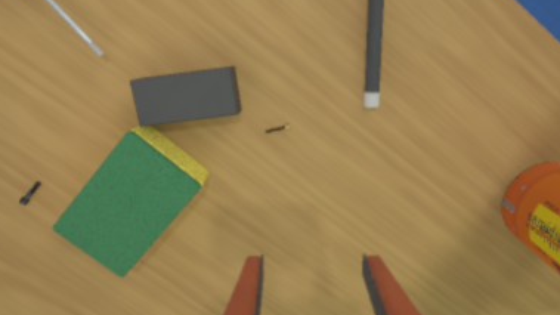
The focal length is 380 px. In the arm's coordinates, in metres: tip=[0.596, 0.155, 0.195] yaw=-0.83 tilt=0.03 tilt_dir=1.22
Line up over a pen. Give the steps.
Pen: at (374, 30)
Going straight down, the gripper lands at: (302, 155)
Error right in the image ~ 0.046 m
Error up in the image ~ 0.089 m
Image right, in the arm's axes = (cos(yaw), sin(yaw)) = (cos(-0.83), sin(-0.83)) = (0.675, -0.738)
Image up, in the arm's axes = (-sin(yaw), cos(yaw)) = (0.738, 0.675)
Move = error right * image right + error up * image up = 0.046 * (0.675, -0.738) + 0.089 * (0.738, 0.675) = (0.097, 0.026) m
Goal = tip + move = (0.596, 0.155) + (0.097, 0.026) = (0.693, 0.181) m
Distance to move = sqrt(0.097**2 + 0.026**2) = 0.100 m
Lined up before the move (within 0.02 m)? 0.100 >= 0.02, so no
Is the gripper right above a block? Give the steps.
Block: at (186, 96)
Going straight down, the gripper lands at: (302, 155)
Error right in the image ~ -0.076 m
Error up in the image ~ 0.047 m
Image right, in the arm's axes = (cos(yaw), sin(yaw)) = (cos(-0.83), sin(-0.83)) = (0.675, -0.738)
Image up, in the arm's axes = (-sin(yaw), cos(yaw)) = (0.738, 0.675)
Move = error right * image right + error up * image up = -0.076 * (0.675, -0.738) + 0.047 * (0.738, 0.675) = (-0.017, 0.088) m
Goal = tip + move = (0.596, 0.155) + (-0.017, 0.088) = (0.579, 0.243) m
Distance to move = sqrt((-0.017)**2 + 0.088**2) = 0.090 m
Lined up (within 0.02 m)? 0.090 >= 0.02, so no
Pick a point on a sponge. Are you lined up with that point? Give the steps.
Sponge: at (130, 200)
Going straight down, the gripper lands at: (302, 155)
Error right in the image ~ -0.116 m
Error up in the image ~ -0.021 m
Image right, in the arm's axes = (cos(yaw), sin(yaw)) = (cos(-0.83), sin(-0.83)) = (0.675, -0.738)
Image up, in the arm's axes = (-sin(yaw), cos(yaw)) = (0.738, 0.675)
Move = error right * image right + error up * image up = -0.116 * (0.675, -0.738) + (-0.021) * (0.738, 0.675) = (-0.094, 0.071) m
Goal = tip + move = (0.596, 0.155) + (-0.094, 0.071) = (0.502, 0.226) m
Distance to move = sqrt((-0.094)**2 + 0.071**2) = 0.118 m
Lined up (within 0.02 m)? 0.118 >= 0.02, so no
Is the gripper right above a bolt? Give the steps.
Bolt: at (30, 192)
Going straight down, the gripper lands at: (302, 155)
Error right in the image ~ -0.202 m
Error up in the image ~ -0.028 m
Image right, in the arm's axes = (cos(yaw), sin(yaw)) = (cos(-0.83), sin(-0.83)) = (0.675, -0.738)
Image up, in the arm's axes = (-sin(yaw), cos(yaw)) = (0.738, 0.675)
Move = error right * image right + error up * image up = -0.202 * (0.675, -0.738) + (-0.028) * (0.738, 0.675) = (-0.157, 0.130) m
Goal = tip + move = (0.596, 0.155) + (-0.157, 0.130) = (0.439, 0.285) m
Distance to move = sqrt((-0.157)**2 + 0.130**2) = 0.204 m
Lined up (within 0.02 m)? 0.204 >= 0.02, so no
